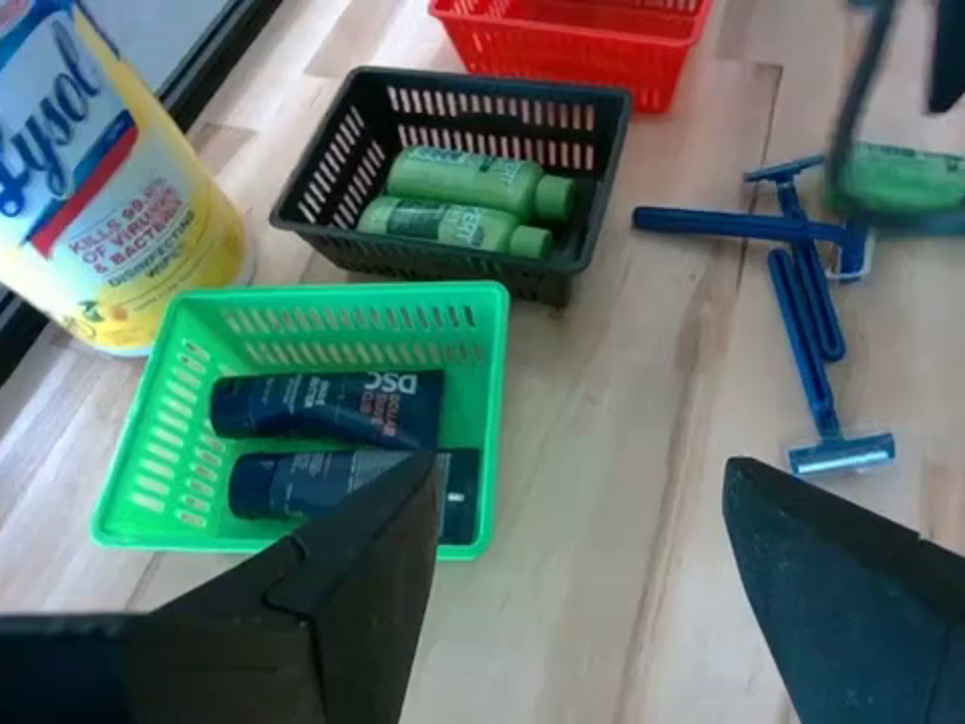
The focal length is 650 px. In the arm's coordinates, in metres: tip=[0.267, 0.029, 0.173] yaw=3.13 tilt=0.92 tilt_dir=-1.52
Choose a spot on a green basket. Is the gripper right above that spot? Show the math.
Green basket: at (308, 431)
Spot straight below the gripper: (585, 652)
Offset right in the image ≈ -0.119 m
Offset up in the image ≈ 0.090 m
Image right, in the arm's axes = (cos(yaw), sin(yaw)) = (cos(3.13), sin(3.13)) = (-1.000, 0.012)
Image up, in the arm's axes = (-sin(yaw), cos(yaw)) = (-0.012, -1.000)
Move = offset right × image right + offset up × image up = -0.119 × (-1.000, 0.012) + 0.090 × (-0.012, -1.000) = (0.118, -0.091) m
Goal = tip + move = (0.267, 0.029) + (0.118, -0.091) = (0.385, -0.062) m
Distance to move = √(0.118² + (-0.091)²) = 0.149 m
Lined up (within 0.02 m)? 0.149 ≥ 0.02, so no
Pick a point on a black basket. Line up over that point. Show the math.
Black basket: at (461, 141)
Spot straight below the gripper: (585, 652)
Offset right in the image ≈ -0.057 m
Offset up in the image ≈ 0.263 m
Image right, in the arm's axes = (cos(yaw), sin(yaw)) = (cos(3.13), sin(3.13)) = (-1.000, 0.012)
Image up, in the arm's axes = (-sin(yaw), cos(yaw)) = (-0.012, -1.000)
Move = offset right × image right + offset up × image up = -0.057 × (-1.000, 0.012) + 0.263 × (-0.012, -1.000) = (0.054, -0.264) m
Goal = tip + move = (0.267, 0.029) + (0.054, -0.264) = (0.321, -0.235) m
Distance to move = √(0.054² + (-0.264)²) = 0.269 m
Lined up already (within 0.02 m)? 0.269 ≥ 0.02, so no
